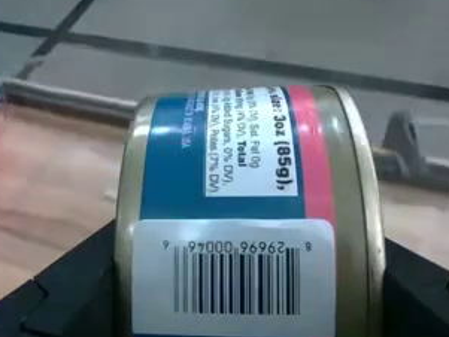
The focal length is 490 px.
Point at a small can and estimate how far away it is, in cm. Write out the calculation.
Position in the image: (248, 249)
Endpoints: (117, 258), (384, 258)
Size in pixels = 384 - 117 = 267 px
True size ≈ 4.4 cm
Depth = focal length * true size / size in pixels = 490 * 4.4 / 267 = 8.1 cm
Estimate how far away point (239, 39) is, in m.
2.06
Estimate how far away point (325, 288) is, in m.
0.08
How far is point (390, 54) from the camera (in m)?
1.91
